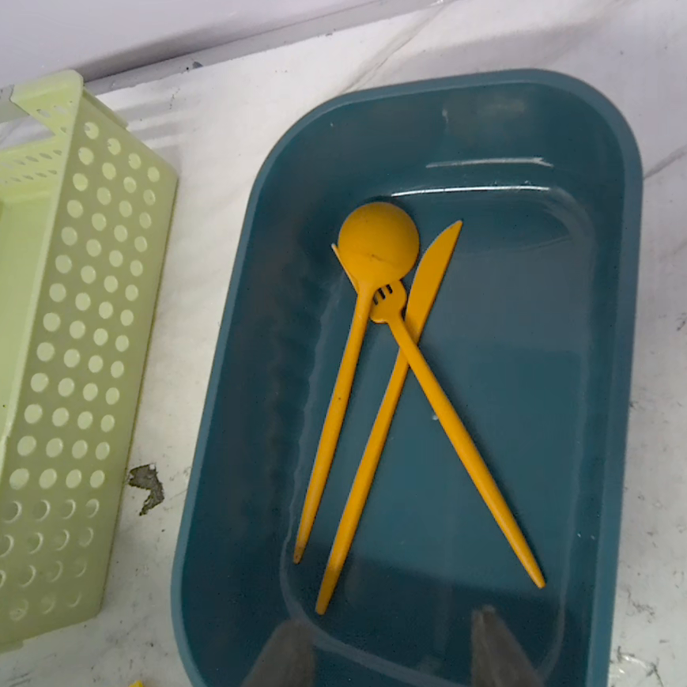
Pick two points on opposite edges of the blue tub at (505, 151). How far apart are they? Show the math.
Real span ≈ 16.2 cm
Edges: (201, 426), (624, 459)
Span in pixels = √((624 − 201)² + (459 − 426)²) = 424 px
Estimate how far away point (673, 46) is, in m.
0.248
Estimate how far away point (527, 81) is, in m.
0.200
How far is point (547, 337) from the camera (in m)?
0.238
